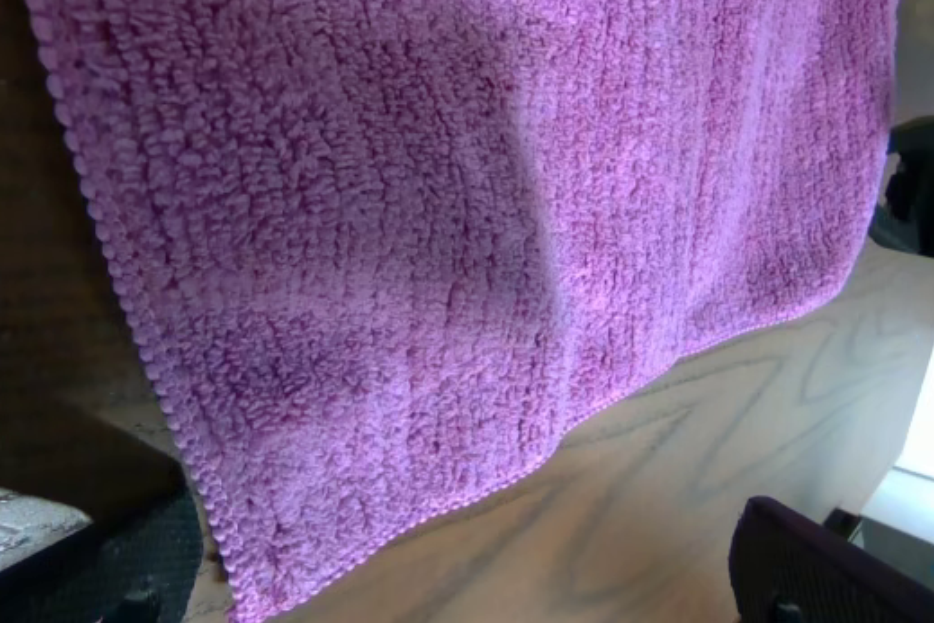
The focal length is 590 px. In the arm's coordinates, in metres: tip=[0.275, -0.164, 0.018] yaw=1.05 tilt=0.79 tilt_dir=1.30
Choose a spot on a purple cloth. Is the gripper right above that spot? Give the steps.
Purple cloth: at (458, 198)
Where the gripper would land: (360, 461)
Error right in the image ≈ 0.021 m
Error up in the image ≈ 0.049 m
Image right, in the arm's axes = (cos(yaw), sin(yaw)) = (cos(1.05), sin(1.05)) = (0.498, 0.867)
Image up, in the arm's axes = (-sin(yaw), cos(yaw)) = (-0.867, 0.498)
Move = error right × image right + error up × image up = 0.021 × (0.498, 0.867) + 0.049 × (-0.867, 0.498) = (-0.032, 0.043) m
Goal = tip + move = (0.275, -0.164) + (-0.032, 0.043) = (0.243, -0.121) m
Length of the move = √((-0.032)² + 0.043²) = 0.054 m
Lined up (within 0.02 m)? 0.054 ≥ 0.02, so no
